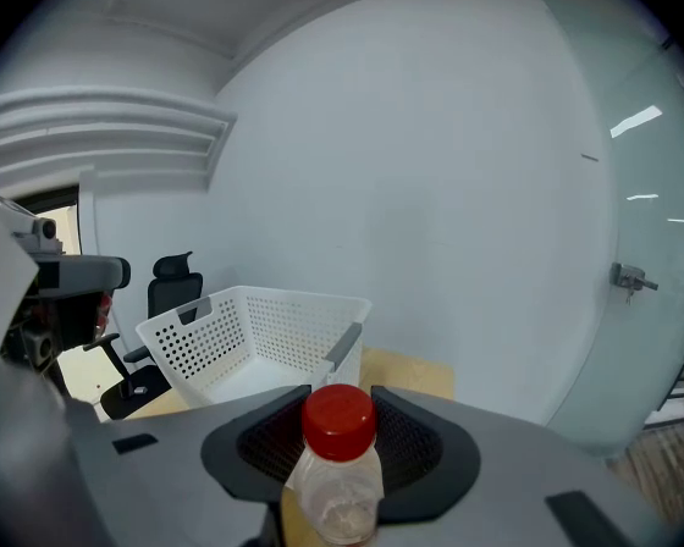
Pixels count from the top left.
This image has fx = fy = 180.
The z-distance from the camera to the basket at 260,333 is 44 centimeters.
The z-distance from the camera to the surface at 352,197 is 84 centimeters.
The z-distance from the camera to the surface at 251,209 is 121 centimeters.
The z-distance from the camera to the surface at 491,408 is 65 centimeters.
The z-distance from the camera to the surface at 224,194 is 135 centimeters.
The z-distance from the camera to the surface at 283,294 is 39 centimeters.
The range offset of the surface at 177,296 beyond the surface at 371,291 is 13 centimeters.
